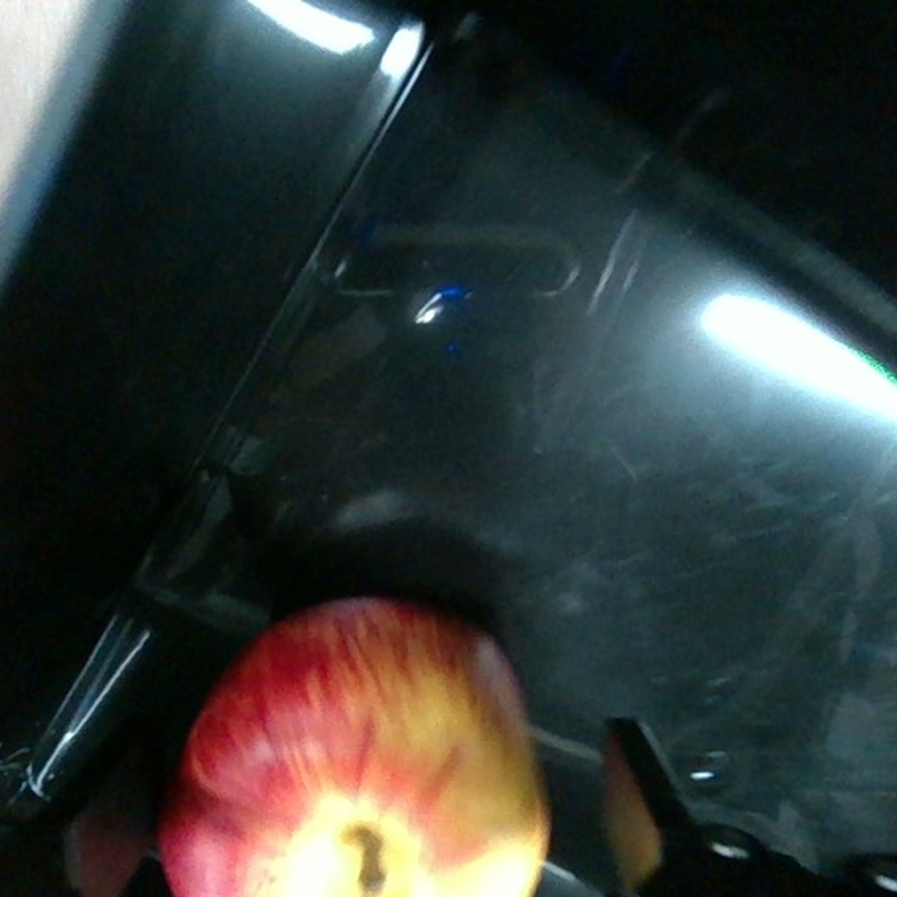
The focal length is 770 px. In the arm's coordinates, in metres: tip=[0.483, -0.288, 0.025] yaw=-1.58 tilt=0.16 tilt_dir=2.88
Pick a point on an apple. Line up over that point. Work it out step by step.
Apple: at (353, 803)
Going straight down, the gripper lands at: (384, 770)
Error right in the picture ≈ 0.000 m
Error up in the picture ≈ 0.019 m, ignoring height (the point only appears below the landing spot because of the viewpoint)
Picture right, in the arm's axes = (cos(yaw), sin(yaw)) = (cos(-1.58), sin(-1.58)) = (-0.009, -1.000)
Picture up, in the arm's axes = (-sin(yaw), cos(yaw)) = (1.000, -0.009)
Move = error right × picture right + error up × picture up = 0.000 × (-0.009, -1.000) + 0.019 × (1.000, -0.009) = (0.019, 0.000) m
New position = tip + move = (0.483, -0.288) + (0.019, 0.000) = (0.502, -0.288) m
Distance to move = √(0.019² + 0.000²) = 0.019 m
Lined up before moving (within 0.02 m)? 0.019 < 0.02, so yes
